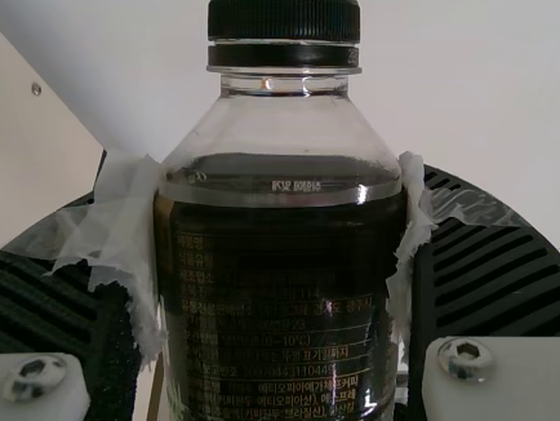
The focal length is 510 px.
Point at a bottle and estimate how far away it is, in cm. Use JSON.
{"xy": [281, 208], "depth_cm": 9.5}
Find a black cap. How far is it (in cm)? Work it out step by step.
Position in the image: (241, 14)
Endpoints: (209, 13), (359, 17)
Apparent size = sqrt((359 - 209)^2 + (17 - 13)^2) = 150 px
Physical size ≈ 3.2 cm
Depth = focal length * physical size / apparent size = 510 * 3.2 / 150 = 10.9 cm
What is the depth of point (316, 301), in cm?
9.7
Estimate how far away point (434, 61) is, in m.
0.590
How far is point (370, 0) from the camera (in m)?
0.525
